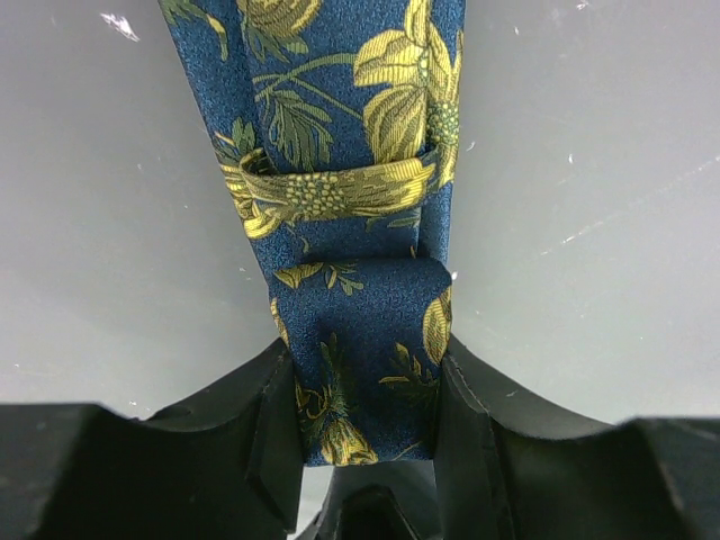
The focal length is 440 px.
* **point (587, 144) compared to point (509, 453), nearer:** Point (509, 453).
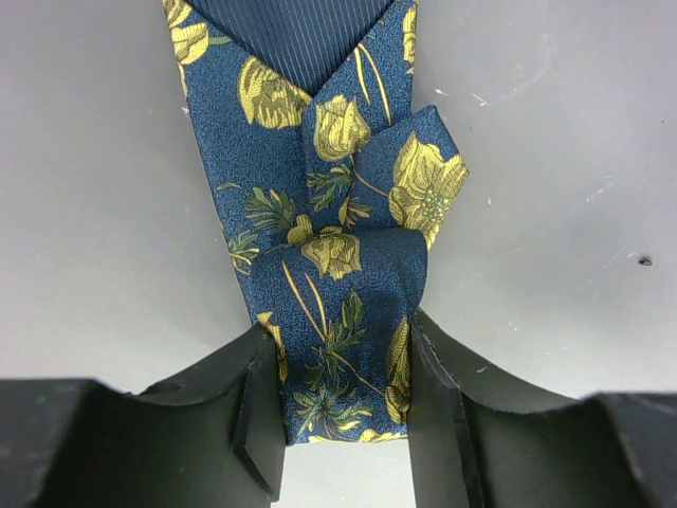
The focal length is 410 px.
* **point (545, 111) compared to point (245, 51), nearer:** Point (245, 51).
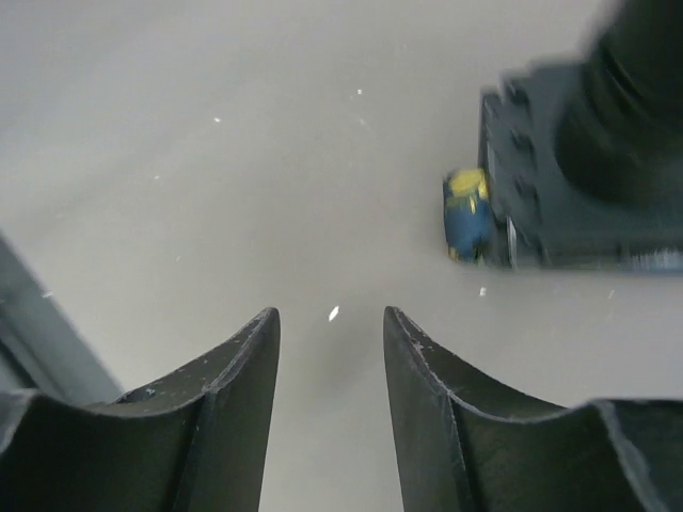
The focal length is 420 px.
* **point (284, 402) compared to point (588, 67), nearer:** Point (588, 67).
